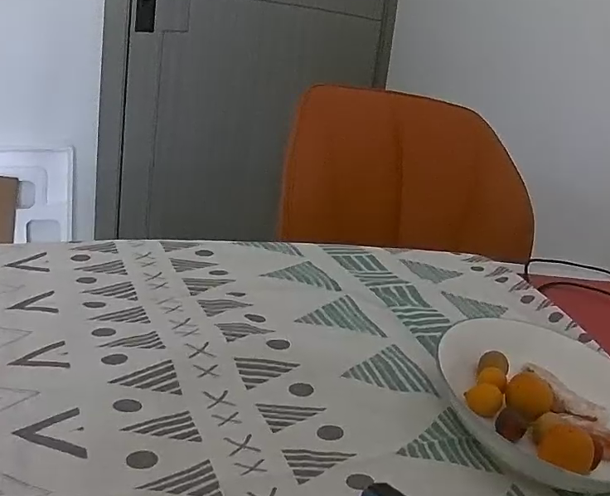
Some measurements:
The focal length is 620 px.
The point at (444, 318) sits 58 centimetres from the camera.
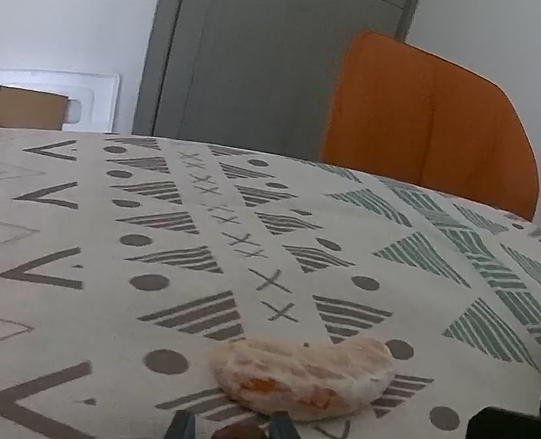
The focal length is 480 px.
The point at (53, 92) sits 140 centimetres from the camera.
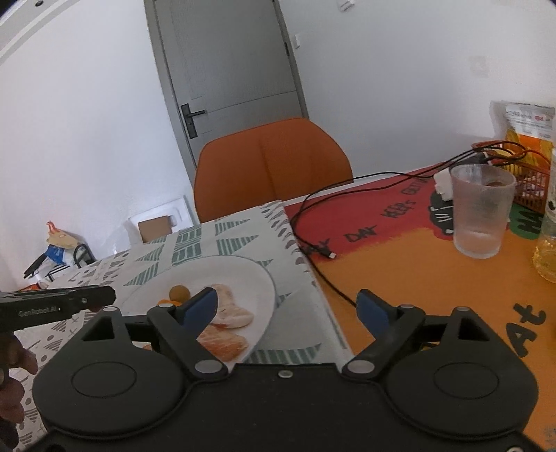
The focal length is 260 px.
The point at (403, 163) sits 86 centimetres from the camera.
